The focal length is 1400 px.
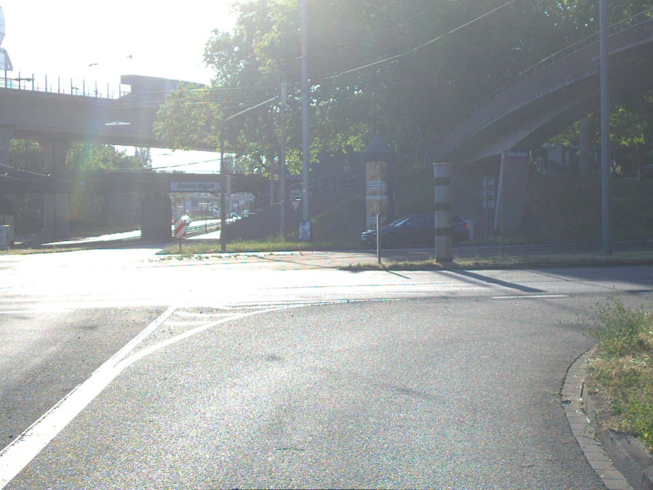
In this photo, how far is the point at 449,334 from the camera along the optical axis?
1721 cm

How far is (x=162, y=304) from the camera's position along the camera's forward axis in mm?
22124

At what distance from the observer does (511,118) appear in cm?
6753

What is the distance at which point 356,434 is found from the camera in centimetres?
966

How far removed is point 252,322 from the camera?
18725 mm

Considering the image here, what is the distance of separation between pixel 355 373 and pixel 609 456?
4.45 m

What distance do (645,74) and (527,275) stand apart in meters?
23.4

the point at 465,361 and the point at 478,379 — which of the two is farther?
the point at 465,361

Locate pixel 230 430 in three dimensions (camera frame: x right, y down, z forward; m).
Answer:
(-0.67, 1.29, 9.76)

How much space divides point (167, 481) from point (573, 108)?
5514 centimetres

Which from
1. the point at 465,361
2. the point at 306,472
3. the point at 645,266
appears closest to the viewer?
the point at 306,472

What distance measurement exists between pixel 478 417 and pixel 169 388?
9.16 ft

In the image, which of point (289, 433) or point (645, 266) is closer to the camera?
point (289, 433)

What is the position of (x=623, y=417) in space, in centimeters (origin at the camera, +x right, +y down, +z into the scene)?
(205, 118, 969)

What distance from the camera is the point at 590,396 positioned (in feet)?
38.7

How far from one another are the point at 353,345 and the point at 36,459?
748cm

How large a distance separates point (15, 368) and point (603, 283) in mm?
16496

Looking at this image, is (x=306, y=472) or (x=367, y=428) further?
(x=367, y=428)

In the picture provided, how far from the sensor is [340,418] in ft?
34.2

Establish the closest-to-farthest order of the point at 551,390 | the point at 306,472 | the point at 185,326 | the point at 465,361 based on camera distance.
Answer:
the point at 306,472
the point at 551,390
the point at 465,361
the point at 185,326

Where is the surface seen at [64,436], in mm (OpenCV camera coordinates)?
(-1788, 1299, 9527)

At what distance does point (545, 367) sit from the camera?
13927mm

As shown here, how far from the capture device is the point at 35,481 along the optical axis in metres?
7.93
